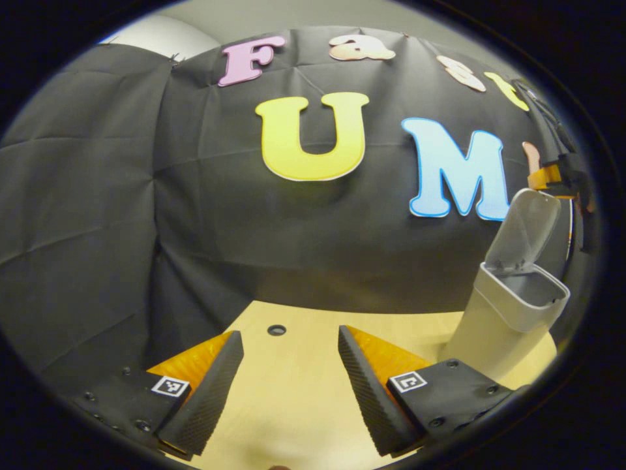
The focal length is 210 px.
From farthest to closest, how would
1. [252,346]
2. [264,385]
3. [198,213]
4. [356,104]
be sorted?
[198,213] → [356,104] → [252,346] → [264,385]

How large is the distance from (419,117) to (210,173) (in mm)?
761

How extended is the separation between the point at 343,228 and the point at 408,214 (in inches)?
7.82

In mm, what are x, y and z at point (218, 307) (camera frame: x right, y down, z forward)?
(-377, 337, 733)

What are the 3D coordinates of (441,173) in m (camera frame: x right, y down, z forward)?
(0.389, -0.204, 0.509)

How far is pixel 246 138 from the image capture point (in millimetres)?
605

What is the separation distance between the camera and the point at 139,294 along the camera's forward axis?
20.80 inches

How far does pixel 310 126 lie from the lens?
58.6 centimetres

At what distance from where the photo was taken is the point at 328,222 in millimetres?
602

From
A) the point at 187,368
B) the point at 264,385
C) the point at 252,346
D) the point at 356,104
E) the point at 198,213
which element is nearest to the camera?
the point at 187,368

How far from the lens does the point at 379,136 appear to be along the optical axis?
0.551 m

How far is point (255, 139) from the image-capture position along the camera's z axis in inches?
23.67

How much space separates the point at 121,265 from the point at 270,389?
25.11 inches

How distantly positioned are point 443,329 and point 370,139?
719 millimetres

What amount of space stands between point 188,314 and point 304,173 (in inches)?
31.94

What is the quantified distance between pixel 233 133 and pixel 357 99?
0.451 meters

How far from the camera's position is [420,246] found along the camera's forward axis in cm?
55.8

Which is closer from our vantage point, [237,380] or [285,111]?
[237,380]

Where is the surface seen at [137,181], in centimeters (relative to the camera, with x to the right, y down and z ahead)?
(-65.6, -24.2, 55.3)

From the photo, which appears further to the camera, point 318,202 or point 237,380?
point 318,202

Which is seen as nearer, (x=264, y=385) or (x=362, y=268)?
(x=264, y=385)

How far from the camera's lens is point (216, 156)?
62.5 centimetres

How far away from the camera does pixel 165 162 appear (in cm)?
63.1
